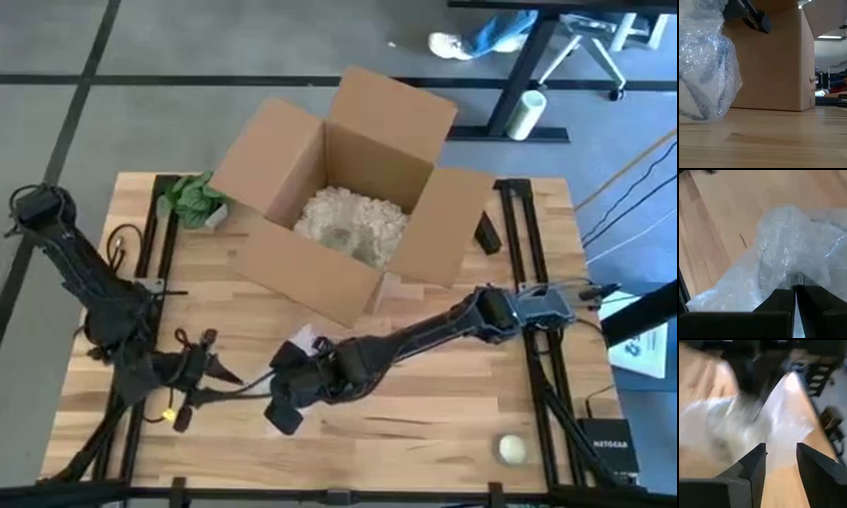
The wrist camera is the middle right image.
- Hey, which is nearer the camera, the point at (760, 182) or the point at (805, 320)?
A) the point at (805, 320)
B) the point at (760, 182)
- A)
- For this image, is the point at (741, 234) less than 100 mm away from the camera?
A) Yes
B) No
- B)
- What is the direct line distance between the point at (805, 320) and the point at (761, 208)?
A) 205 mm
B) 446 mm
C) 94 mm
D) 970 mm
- A)
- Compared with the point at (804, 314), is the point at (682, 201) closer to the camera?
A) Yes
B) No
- B)
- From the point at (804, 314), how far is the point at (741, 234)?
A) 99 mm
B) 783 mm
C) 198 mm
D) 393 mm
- C)
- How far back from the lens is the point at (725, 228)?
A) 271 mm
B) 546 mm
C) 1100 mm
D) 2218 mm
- A)
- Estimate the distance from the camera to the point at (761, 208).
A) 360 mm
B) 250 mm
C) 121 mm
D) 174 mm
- B)
